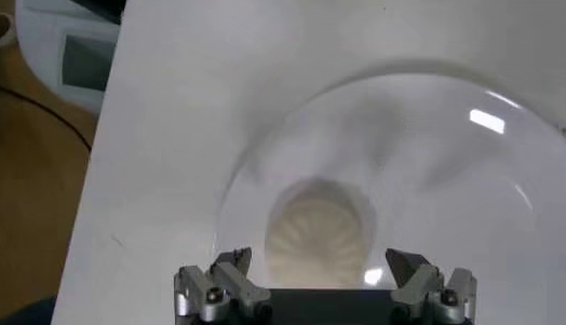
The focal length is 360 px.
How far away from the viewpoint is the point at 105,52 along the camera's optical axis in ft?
3.028

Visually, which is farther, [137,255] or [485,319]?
[137,255]

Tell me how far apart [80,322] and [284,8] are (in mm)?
331

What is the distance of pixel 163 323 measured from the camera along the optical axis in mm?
310

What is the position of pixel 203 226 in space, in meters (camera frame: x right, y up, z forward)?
(-0.069, -0.056, 0.314)

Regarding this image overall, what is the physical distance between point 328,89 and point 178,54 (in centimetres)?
13.9

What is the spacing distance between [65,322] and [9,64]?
125.3 cm

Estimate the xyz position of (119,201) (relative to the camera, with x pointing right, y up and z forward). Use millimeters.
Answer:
(-145, -35, 325)

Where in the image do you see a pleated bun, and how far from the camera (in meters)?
[319,233], 0.274 meters

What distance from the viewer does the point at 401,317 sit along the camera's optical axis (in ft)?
0.462

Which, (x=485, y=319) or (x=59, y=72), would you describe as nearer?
(x=485, y=319)

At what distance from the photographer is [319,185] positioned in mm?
298

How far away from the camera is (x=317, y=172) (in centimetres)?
29.7

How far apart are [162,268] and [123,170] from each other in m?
0.094

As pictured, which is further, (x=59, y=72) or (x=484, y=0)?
(x=59, y=72)

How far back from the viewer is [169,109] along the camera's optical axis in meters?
0.327

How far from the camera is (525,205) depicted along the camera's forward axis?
0.909 ft

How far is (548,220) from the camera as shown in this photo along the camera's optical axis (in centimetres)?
27.2
